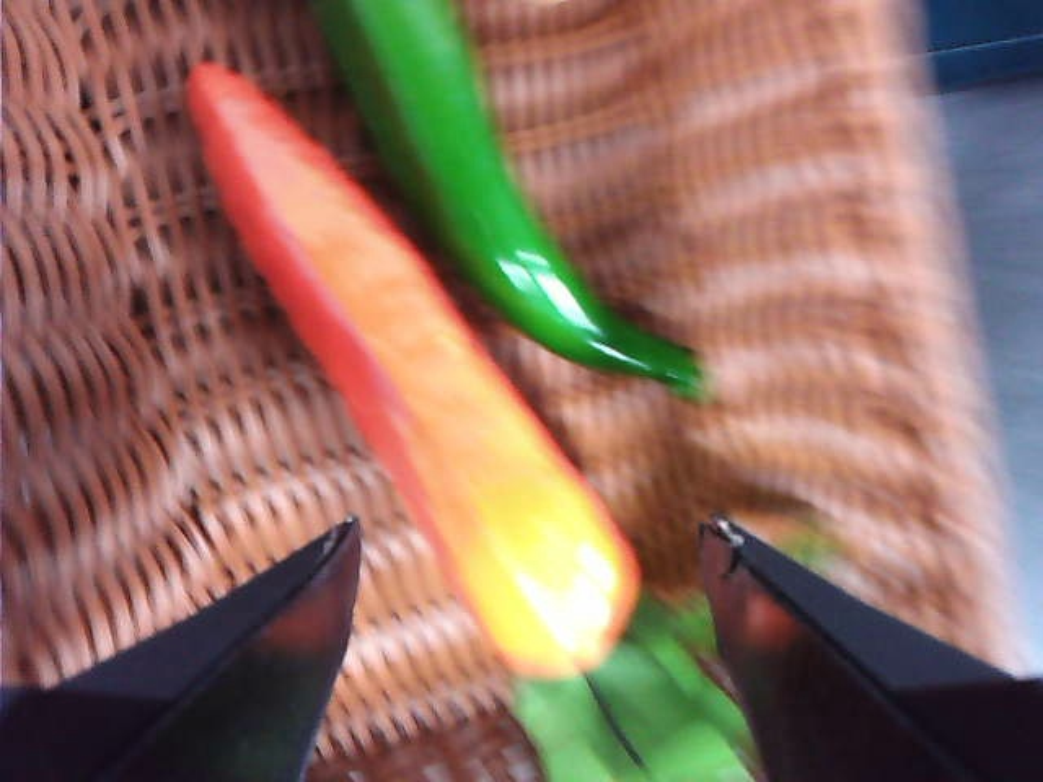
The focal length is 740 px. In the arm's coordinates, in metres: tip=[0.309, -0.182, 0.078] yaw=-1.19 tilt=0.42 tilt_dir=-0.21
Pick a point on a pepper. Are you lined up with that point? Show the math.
Pepper: pixel (530, 546)
Where the gripper would land: (511, 522)
Offset right in the image ≈ 0.004 m
Offset up in the image ≈ -0.005 m
Image right, in the arm's axes = (cos(yaw), sin(yaw)) = (cos(-1.19), sin(-1.19)) = (0.372, -0.928)
Image up, in the arm's axes = (-sin(yaw), cos(yaw)) = (0.928, 0.372)
Move = offset right * image right + offset up * image up = 0.004 * (0.372, -0.928) + (-0.005) * (0.928, 0.372) = (-0.003, -0.006) m
Target = tip + move = (0.309, -0.182) + (-0.003, -0.006) = (0.306, -0.188) m
Distance to move = sqrt((-0.003)^2 + (-0.006)^2) = 0.007 m
Lined up (within 0.02 m)? 0.007 < 0.02, so yes
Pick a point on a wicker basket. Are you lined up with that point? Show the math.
Wicker basket: pixel (722, 153)
Where the gripper would land: (511, 522)
Offset right in the image ≈ 0.059 m
Offset up in the image ≈ 0.085 m
Image right, in the arm's axes = (cos(yaw), sin(yaw)) = (cos(-1.19), sin(-1.19)) = (0.372, -0.928)
Image up, in the arm's axes = (-sin(yaw), cos(yaw)) = (0.928, 0.372)
Move = offset right * image right + offset up * image up = 0.059 * (0.372, -0.928) + 0.085 * (0.928, 0.372) = (0.101, -0.023) m
Target = tip + move = (0.309, -0.182) + (0.101, -0.023) = (0.410, -0.205) m
Distance to move = sqrt(0.101^2 + (-0.023)^2) = 0.104 m
Lined up (within 0.02 m)? 0.104 >= 0.02, so no
